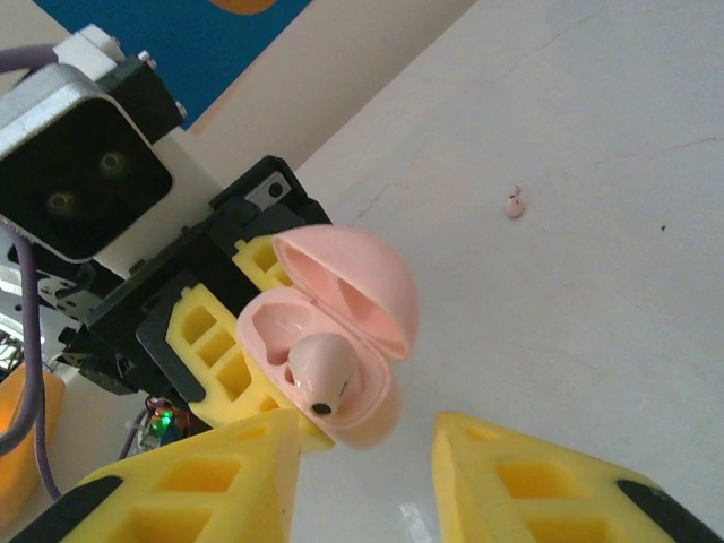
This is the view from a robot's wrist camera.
Question: If a reach ended at the tiny pale pinkish earbud at [514, 206] instead of the pale pinkish-white earbud at [322, 359], which way must the arm go to fix it, left or right?
Answer: Left.

Question: Someone faces the lens and wants the tiny pale pinkish earbud at [514, 206]. Starting from the pale pinkish-white earbud at [322, 359], which way should they reach, their right or left?
Answer: Left.

Question: Suppose a sound pulse were emitted from the camera. Which would it hit later, the tiny pale pinkish earbud at [514, 206] or the pale pinkish-white earbud at [322, 359]?
Answer: The tiny pale pinkish earbud.

Question: Is the sign of range_to(the pale pinkish-white earbud at [322, 359]) minus range_to(the tiny pale pinkish earbud at [514, 206]) positive or negative?
Answer: Negative.

